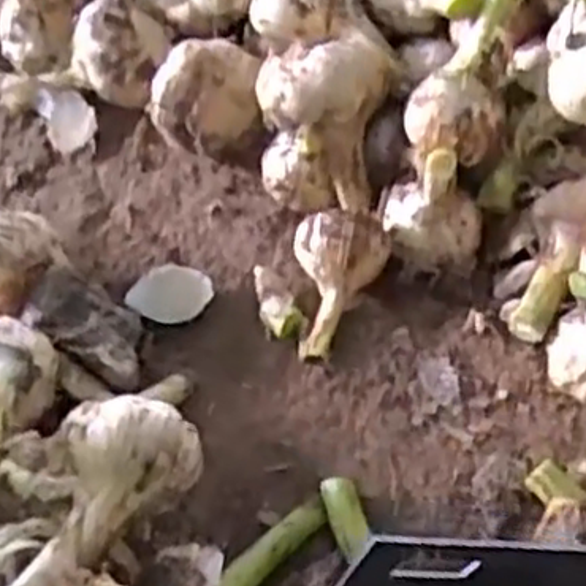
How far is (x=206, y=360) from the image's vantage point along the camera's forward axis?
524mm

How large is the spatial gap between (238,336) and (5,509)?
5.89 inches

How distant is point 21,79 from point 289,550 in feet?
1.089

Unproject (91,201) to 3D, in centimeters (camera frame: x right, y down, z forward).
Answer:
(-11.3, -5.1, 59.1)

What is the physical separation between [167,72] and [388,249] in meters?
0.154

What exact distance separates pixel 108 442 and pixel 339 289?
0.485ft

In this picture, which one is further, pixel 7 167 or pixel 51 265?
pixel 7 167

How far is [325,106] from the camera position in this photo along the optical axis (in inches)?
20.16

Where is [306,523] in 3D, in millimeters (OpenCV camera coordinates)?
(6, 100, 459)

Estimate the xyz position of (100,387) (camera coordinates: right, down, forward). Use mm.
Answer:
(-89, 44, 492)

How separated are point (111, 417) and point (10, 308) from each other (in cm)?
11.5

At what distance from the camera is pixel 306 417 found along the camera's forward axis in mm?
500

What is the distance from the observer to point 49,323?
505mm

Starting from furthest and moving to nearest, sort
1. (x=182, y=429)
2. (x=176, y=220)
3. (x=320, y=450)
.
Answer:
(x=176, y=220), (x=320, y=450), (x=182, y=429)

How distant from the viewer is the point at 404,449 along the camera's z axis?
0.484m

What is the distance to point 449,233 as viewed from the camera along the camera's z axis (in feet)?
1.690

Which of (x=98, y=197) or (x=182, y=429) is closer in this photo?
(x=182, y=429)

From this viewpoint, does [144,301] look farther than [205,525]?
Yes

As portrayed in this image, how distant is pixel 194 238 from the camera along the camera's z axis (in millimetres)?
568

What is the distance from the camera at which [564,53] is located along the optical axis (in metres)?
0.474

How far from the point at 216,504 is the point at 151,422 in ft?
0.225

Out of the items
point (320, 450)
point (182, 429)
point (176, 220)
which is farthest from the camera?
point (176, 220)

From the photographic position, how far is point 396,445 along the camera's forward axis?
0.485 m
